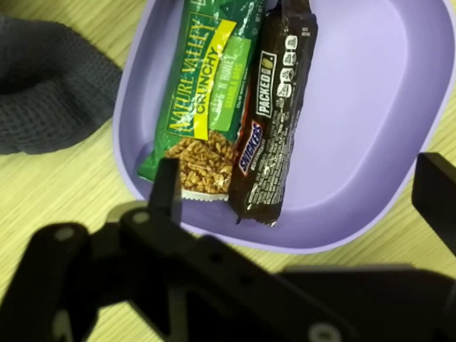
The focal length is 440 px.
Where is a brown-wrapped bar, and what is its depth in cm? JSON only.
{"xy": [279, 67], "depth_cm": 23.3}
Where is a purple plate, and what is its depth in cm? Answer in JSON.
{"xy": [388, 48], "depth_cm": 28.0}
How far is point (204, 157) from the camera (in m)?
0.25
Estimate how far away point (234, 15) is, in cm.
22.6
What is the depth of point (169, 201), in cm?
12.8
